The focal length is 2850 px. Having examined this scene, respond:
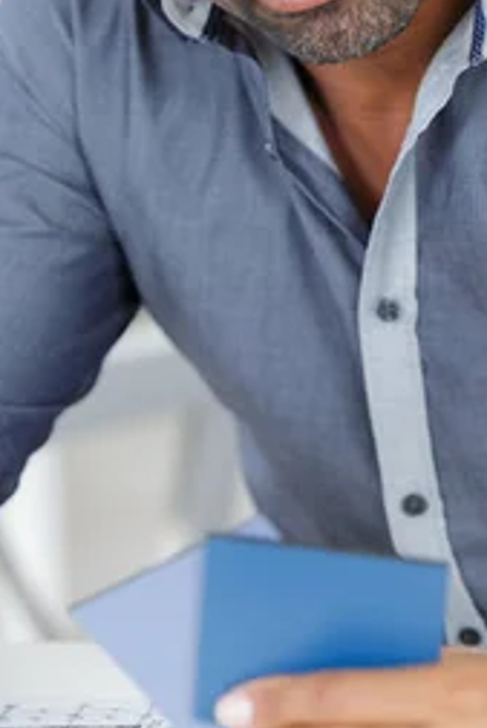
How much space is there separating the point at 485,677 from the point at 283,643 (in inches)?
3.7

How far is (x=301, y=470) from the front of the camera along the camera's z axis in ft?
5.82

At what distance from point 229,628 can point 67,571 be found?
10.1ft

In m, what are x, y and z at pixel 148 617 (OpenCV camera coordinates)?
(-0.04, 0.10, 1.12)

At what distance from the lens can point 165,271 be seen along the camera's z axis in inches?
68.9

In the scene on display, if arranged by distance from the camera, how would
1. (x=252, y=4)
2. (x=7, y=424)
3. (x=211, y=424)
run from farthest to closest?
1. (x=211, y=424)
2. (x=7, y=424)
3. (x=252, y=4)

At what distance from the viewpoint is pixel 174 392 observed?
3.02 m

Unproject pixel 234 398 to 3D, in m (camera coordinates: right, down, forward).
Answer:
(-0.01, 0.02, 1.77)

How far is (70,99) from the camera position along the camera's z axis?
1763mm

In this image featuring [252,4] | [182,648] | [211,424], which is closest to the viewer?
[182,648]

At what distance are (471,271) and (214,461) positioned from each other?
67.1 inches

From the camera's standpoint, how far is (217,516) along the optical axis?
3.39m

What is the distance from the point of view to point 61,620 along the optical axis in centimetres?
357

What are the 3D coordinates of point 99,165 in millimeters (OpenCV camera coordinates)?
(-88, -122, 1751)

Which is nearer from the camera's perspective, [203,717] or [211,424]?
[203,717]

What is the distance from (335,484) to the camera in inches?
69.3

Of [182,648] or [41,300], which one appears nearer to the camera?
[182,648]

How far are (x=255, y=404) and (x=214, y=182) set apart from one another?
0.46 feet

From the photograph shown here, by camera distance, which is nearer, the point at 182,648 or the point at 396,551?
the point at 182,648

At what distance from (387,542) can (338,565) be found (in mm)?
662

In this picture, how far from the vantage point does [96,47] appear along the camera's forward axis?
1.75 metres

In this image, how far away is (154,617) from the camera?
1118mm

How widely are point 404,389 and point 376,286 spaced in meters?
0.06
